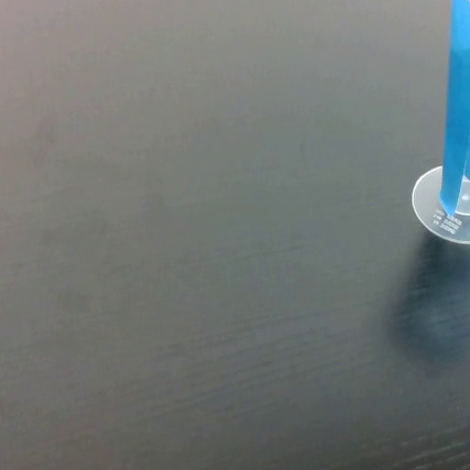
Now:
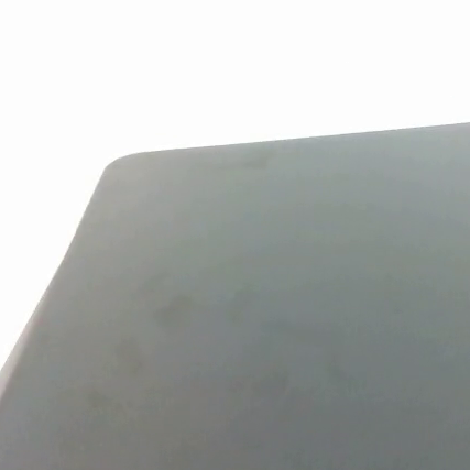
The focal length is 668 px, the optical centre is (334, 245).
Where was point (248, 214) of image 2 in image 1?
[42, 31]
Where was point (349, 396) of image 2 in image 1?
[176, 245]
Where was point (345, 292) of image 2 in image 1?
[163, 126]
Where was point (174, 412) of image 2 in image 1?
out of view
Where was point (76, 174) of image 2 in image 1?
out of view
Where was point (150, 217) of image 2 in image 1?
out of view
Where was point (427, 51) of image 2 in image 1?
out of view
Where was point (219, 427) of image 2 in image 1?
[41, 291]
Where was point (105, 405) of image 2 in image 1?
out of view
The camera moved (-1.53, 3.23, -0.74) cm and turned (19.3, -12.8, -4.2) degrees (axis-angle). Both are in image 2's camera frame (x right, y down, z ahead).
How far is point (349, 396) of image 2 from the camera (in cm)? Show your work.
Same point in image 1: (176, 245)
Lens distortion: small
With the camera's turn undone = (176, 245) rotated by (-19.3, 12.8, 4.2) degrees = (317, 470)
Parallax in y = 470 - 396 = 74 px
Pixels from centre = 470 - 245 = 225 px
Depth = (focal length * move down - pixels from centre * move ahead) / parallax = (668 * 3.23 - 225 * (-0.74)) / 74 = (2157.64 - (-166.5)) / 74 = 2324.14 / 74 = 31.4 cm
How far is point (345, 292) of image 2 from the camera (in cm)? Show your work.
Same point in image 1: (163, 126)
Lens distortion: small
With the camera's turn undone = (163, 126) rotated by (-19.3, 12.8, 4.2) degrees = (318, 348)
Parallax in y = 348 - 292 = 56 px
Pixels from centre = 348 - 245 = 103 px
Depth = (focal length * move down - pixels from centre * move ahead) / parallax = (668 * 3.23 - 103 * (-0.74)) / 56 = (2157.64 - (-76.22)) / 56 = 2233.86 / 56 = 39.9 cm
